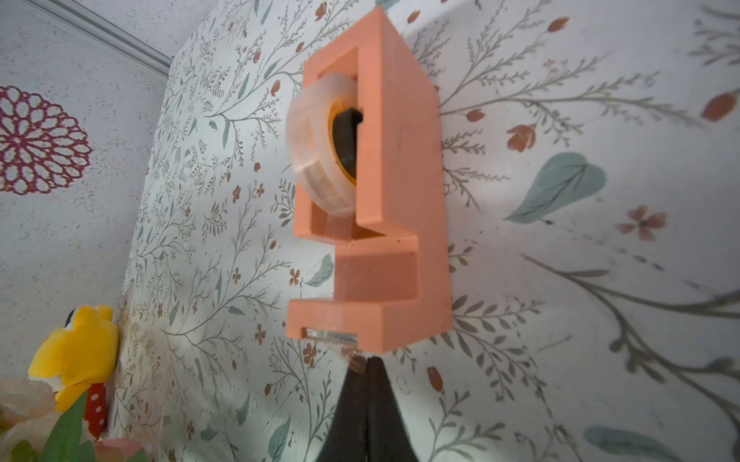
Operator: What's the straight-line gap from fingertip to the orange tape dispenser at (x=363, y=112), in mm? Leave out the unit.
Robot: 88
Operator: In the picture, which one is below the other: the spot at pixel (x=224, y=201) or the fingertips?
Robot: the fingertips
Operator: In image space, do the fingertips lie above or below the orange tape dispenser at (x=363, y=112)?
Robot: below
